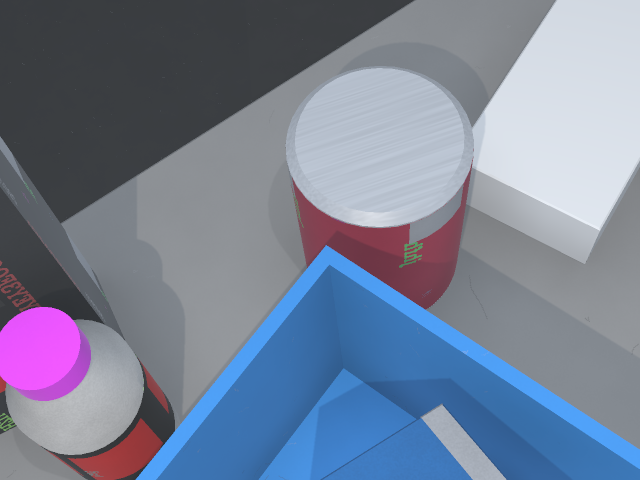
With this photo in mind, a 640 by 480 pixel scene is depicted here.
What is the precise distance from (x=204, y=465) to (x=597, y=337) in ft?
0.66

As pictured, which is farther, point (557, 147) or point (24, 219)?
point (557, 147)

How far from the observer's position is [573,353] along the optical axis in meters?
0.44

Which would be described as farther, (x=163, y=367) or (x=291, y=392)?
(x=163, y=367)

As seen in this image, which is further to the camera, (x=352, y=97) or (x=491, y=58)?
(x=491, y=58)

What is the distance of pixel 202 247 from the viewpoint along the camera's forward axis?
18.71 inches

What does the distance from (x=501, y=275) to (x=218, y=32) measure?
1025 mm

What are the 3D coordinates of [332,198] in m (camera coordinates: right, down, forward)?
(0.005, -0.016, 0.357)

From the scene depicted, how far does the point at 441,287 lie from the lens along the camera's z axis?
0.44 metres

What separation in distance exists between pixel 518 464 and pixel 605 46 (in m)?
0.21

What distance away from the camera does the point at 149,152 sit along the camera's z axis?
1316 millimetres

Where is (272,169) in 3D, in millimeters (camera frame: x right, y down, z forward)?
(-25, -37, 492)

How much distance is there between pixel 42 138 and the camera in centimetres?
133.8

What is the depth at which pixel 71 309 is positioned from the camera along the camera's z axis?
1.229 ft

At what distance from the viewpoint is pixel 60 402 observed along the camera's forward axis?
1.089 ft

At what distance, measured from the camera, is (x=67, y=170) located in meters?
1.31

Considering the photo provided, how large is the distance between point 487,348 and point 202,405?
17.3cm
